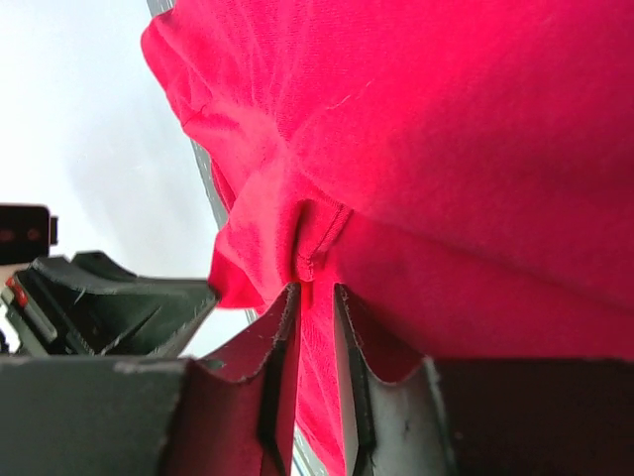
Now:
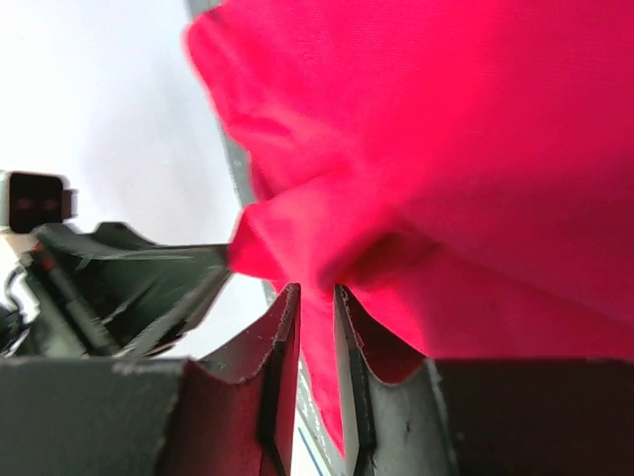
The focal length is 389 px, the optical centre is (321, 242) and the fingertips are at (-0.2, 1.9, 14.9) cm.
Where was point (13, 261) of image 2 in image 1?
out of view
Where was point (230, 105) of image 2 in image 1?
[184, 104]
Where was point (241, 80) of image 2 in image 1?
[191, 78]
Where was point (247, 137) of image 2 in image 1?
[202, 135]
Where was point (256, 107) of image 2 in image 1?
[205, 104]
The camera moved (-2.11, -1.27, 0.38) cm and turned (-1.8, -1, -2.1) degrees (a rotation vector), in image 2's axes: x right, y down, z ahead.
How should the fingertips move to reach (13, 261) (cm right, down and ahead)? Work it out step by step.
Same point in image 1: out of view, so can't triangulate
Estimated depth ≈ 24.9 cm
Right of the camera ≈ -20.0 cm
Down from the camera ≈ 1.2 cm
Offset = (right, down, depth) − fingertips = (-20.0, 1.2, 24.9) − (-0.2, 1.9, 14.9) = (-19.8, -0.7, 10.0) cm
Between the fingers? no
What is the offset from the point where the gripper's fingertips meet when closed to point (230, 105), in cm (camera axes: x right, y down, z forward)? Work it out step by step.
Same point in image 1: (184, 104)
Lens distortion: small
With the camera's turn undone = (184, 104) rotated by (1.8, 1, 2.1) degrees = (195, 86)
Parallax in x = 195 − 230 = -35 px
Pixels from centre = 195 − 321 = -126 px
Depth = (focal length × move right − pixels from centre × move ahead) / parallax = (389 × (-2.11) − (-126) × 0.38) / (-35) = (-820.79 − (-47.88)) / (-35) = -772.91 / (-35) = 22.1 cm
Right of the camera = (x − centre x) × depth / focal length = (230 − 321) × 22.1 / 389 = -5.2 cm
Down from the camera = (y − centre y) × depth / focal length = (105 − 242) × 22.1 / 389 = -7.8 cm
Offset = (right, down, depth) − fingertips = (-5.2, -7.8, 22.1) − (-0.2, 1.9, 14.9) = (-5.0, -9.7, 7.2) cm
Between the fingers? no
